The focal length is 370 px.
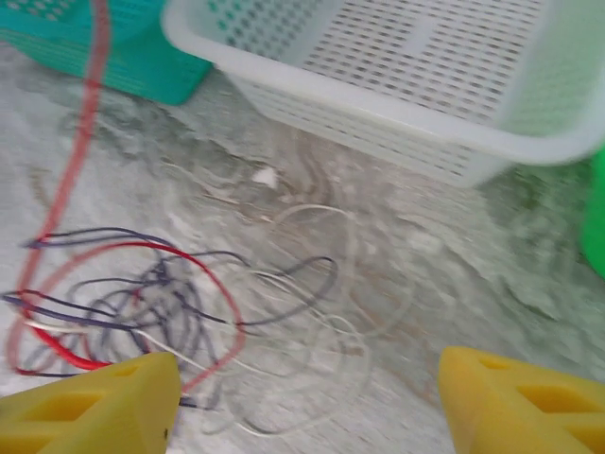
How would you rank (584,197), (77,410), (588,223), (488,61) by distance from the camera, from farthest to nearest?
(488,61)
(584,197)
(588,223)
(77,410)

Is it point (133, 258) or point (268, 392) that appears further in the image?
point (133, 258)

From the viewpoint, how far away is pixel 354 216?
0.908 ft

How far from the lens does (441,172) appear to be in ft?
0.836

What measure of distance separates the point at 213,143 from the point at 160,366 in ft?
0.864

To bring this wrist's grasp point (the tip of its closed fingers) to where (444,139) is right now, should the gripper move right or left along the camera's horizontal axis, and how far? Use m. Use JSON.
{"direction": "right", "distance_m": 0.065}

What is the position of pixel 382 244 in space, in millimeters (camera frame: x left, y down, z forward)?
(-56, 12, 265)

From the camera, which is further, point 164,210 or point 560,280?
point 164,210

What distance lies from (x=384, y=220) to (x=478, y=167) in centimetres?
7.5

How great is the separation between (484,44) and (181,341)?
1.135 ft

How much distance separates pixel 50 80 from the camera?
1.259 feet

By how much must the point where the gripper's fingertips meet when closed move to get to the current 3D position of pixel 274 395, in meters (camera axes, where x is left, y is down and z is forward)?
(0.020, 0.072, 0.140)

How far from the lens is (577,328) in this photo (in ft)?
0.743

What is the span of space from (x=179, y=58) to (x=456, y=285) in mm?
271

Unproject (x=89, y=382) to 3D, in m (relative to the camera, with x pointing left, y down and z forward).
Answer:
(0.043, 0.031, 0.074)

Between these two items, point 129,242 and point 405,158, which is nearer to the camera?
point 405,158

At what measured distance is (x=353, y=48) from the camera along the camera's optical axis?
33.7cm

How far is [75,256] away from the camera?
0.963ft

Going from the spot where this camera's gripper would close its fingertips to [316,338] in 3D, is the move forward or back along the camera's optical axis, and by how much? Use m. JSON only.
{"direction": "forward", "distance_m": 0.151}

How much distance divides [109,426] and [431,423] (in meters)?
0.204

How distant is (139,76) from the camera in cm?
28.8

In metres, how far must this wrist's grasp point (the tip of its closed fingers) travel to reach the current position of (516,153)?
0.136

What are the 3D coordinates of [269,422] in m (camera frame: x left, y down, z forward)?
(0.021, 0.121, 0.228)

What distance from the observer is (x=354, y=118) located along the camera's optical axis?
0.762 feet

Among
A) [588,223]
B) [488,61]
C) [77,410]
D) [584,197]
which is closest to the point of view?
[77,410]

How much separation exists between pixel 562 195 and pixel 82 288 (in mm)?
363

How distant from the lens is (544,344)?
0.225 meters
